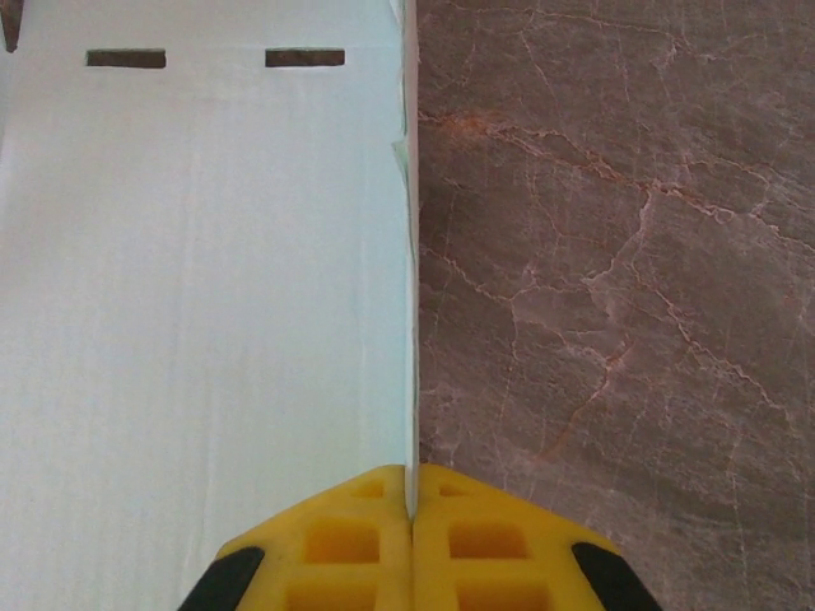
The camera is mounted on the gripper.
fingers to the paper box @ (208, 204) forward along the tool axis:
2.5 inches
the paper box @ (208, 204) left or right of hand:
left
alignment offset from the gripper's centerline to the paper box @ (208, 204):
left: 2.2 inches, up: 1.5 inches
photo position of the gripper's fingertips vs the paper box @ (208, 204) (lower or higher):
lower
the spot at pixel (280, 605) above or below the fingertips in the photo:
below
